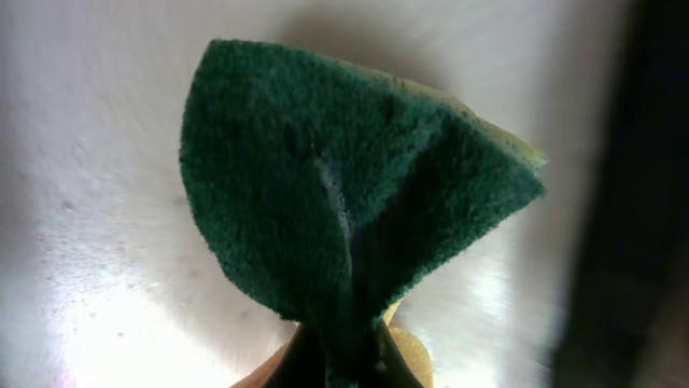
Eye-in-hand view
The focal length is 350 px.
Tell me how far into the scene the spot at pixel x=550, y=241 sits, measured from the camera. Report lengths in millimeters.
115 millimeters

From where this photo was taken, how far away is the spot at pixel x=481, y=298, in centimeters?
11.9 centimeters

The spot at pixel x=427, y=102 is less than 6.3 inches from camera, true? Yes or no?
Yes

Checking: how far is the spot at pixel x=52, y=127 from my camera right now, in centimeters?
8.6 centimeters

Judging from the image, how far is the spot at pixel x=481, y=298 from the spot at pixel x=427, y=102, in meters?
0.078 meters

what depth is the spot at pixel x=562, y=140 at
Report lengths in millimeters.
105 millimeters

